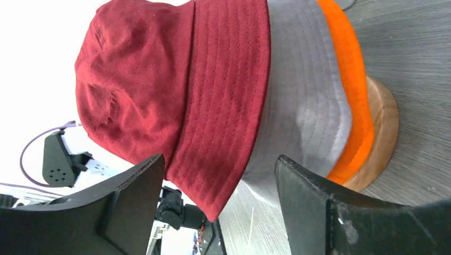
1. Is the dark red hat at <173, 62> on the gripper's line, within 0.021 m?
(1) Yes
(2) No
2
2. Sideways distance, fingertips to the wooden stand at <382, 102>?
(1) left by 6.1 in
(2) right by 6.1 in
2
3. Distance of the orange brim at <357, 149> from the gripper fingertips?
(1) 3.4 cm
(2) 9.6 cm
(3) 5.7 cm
2
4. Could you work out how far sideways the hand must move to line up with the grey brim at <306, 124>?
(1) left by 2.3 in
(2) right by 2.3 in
2
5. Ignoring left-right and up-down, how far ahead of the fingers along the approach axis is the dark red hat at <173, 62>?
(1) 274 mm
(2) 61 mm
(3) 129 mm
2
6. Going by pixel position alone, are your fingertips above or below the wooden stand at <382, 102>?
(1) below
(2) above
1
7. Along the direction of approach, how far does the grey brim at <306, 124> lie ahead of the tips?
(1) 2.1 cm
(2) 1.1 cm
1
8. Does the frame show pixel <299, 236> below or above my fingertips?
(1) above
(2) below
2
